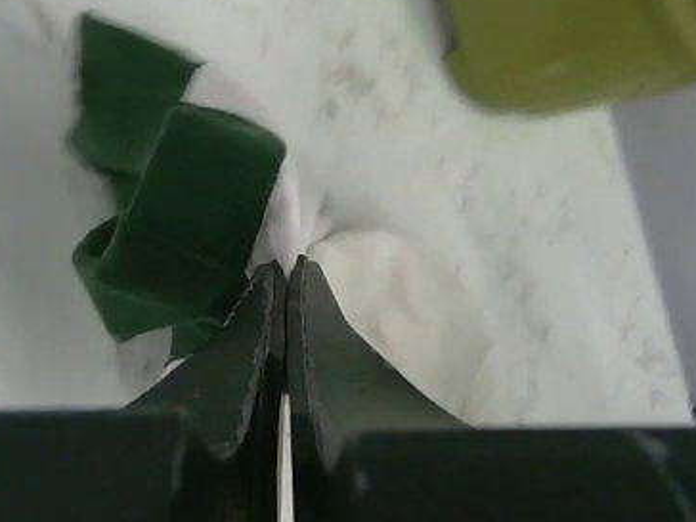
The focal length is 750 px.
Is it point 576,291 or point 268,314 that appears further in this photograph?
point 576,291

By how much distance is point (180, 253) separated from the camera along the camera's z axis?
16.6 cm

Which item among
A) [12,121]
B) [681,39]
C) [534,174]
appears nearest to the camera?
[12,121]

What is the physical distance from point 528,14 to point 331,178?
15.2 cm

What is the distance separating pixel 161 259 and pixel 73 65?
23.4cm

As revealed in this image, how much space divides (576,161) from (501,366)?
17.9 centimetres

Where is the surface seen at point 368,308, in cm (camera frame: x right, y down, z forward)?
(1.1, 2.7, 44.2)

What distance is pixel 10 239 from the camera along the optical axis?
13.18 inches

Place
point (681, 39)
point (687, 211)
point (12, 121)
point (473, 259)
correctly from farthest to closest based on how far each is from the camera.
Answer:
1. point (687, 211)
2. point (473, 259)
3. point (681, 39)
4. point (12, 121)

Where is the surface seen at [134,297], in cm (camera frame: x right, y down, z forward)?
(-4.8, 0.8, 16.5)

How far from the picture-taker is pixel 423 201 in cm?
48.9

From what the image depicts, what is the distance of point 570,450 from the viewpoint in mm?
35

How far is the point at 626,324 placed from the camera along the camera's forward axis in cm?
60.7

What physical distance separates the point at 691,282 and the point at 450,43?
32.9cm

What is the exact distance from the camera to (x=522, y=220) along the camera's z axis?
0.546 m

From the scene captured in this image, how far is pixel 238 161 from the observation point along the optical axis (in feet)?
0.552

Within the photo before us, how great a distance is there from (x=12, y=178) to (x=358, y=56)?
227 millimetres

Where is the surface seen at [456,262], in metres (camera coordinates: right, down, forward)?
(0.070, 0.000, 0.502)

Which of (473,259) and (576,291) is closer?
(473,259)

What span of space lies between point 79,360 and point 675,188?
530 mm

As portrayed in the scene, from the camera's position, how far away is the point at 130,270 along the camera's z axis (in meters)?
0.165

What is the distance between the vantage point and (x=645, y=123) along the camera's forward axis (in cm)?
66.5

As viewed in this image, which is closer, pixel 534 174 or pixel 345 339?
pixel 345 339
